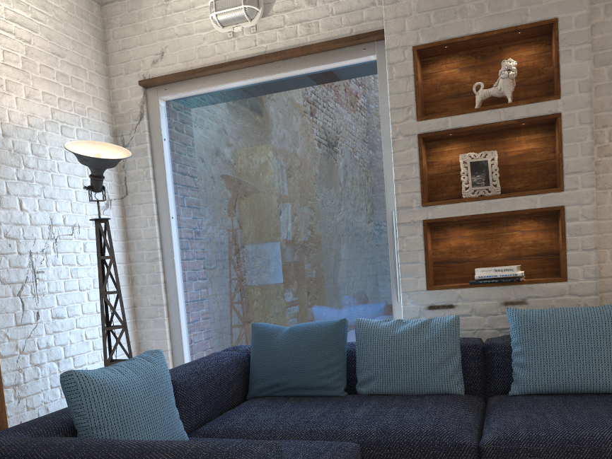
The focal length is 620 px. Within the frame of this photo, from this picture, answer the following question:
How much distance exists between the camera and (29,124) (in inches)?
133

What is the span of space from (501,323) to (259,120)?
187 centimetres

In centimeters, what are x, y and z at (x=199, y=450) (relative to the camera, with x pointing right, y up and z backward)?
(-27, -54, -146)

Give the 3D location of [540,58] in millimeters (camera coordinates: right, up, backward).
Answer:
(1181, 848, -3336)

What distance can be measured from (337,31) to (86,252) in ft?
6.29

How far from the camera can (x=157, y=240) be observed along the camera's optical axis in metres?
4.01

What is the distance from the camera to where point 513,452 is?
6.96 feet

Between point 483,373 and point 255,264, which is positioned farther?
point 255,264

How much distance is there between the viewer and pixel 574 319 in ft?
8.89

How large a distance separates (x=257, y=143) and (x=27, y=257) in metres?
1.51

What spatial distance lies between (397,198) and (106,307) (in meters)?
1.67

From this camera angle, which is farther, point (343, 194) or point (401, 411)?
point (343, 194)

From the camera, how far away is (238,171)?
3.95 m

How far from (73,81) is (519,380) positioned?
9.78ft

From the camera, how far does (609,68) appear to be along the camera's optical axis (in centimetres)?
324

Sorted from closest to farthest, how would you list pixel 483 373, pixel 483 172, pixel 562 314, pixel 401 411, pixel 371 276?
1. pixel 401 411
2. pixel 562 314
3. pixel 483 373
4. pixel 483 172
5. pixel 371 276

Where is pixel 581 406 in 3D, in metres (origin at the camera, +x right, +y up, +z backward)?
(1.10, -0.70, -2.41)

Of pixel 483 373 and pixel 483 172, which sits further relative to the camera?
pixel 483 172

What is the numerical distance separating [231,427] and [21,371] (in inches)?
49.0

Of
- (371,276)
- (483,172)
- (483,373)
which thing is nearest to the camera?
(483,373)

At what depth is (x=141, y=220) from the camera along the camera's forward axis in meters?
4.04

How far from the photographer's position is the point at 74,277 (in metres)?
3.54

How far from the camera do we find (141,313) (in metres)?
4.03
